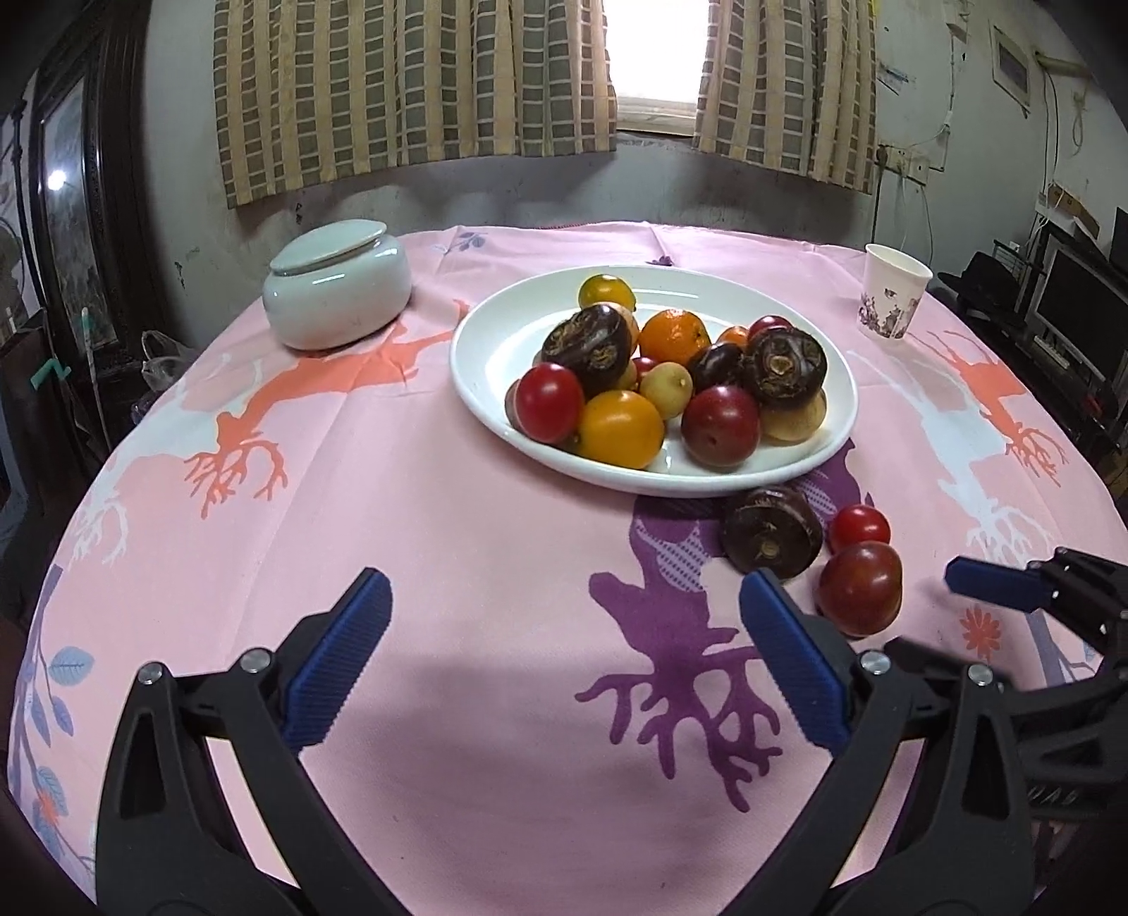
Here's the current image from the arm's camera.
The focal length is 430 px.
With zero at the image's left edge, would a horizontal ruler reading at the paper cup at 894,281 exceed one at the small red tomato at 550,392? yes
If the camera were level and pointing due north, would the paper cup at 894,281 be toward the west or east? east
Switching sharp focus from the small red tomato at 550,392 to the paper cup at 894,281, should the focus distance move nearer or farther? farther
